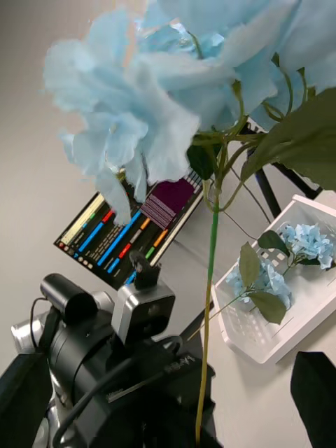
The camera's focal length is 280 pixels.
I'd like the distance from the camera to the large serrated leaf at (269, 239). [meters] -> Approx. 0.756 meters
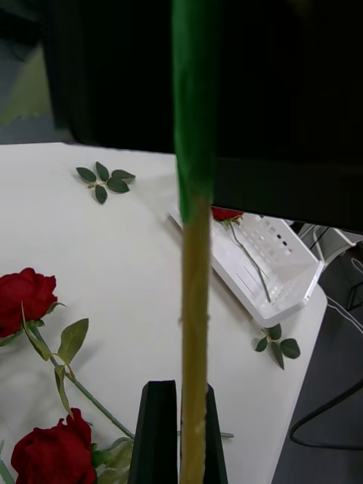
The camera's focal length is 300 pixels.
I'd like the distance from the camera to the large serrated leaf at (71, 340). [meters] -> Approx. 0.349 meters
